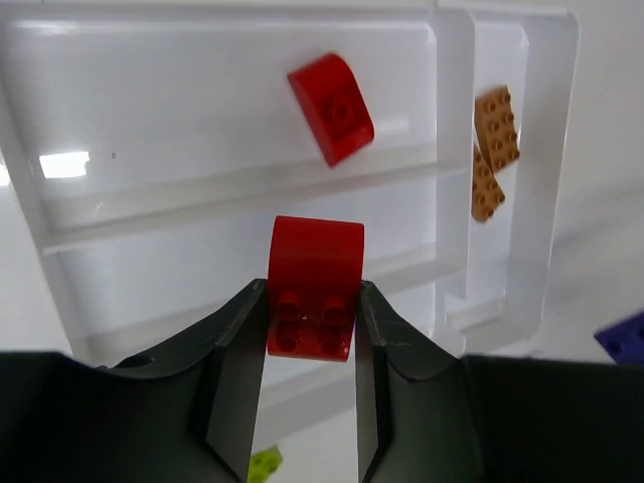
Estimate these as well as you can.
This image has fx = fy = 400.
Is the spot at (503,266) at less than 90 centimeters from the camera? Yes
How far from the camera would you say the spot at (619,180) is? Give it in cm. Just the number. 42.7
From the camera, how far is the spot at (399,246)? Give it in cm. Just the number. 31.1
